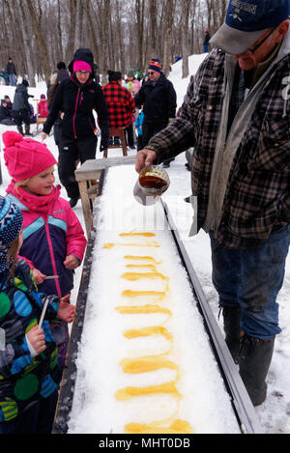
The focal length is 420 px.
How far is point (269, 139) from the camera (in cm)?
141.1
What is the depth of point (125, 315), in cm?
150.1
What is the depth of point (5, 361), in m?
1.35
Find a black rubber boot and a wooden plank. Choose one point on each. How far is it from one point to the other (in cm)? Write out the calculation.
Black rubber boot: at (255, 366), depth ≈ 172.0 cm
Wooden plank: at (101, 165), depth ≈ 311.4 cm
Offset across the image ≈ 128.1 cm
Depth offset = 311.4 - 172.0 = 139.4 cm
Distance = sqrt(offset across the image^2 + depth offset^2) = sqrt(128.1^2 + 139.4^2) = 189.3 cm
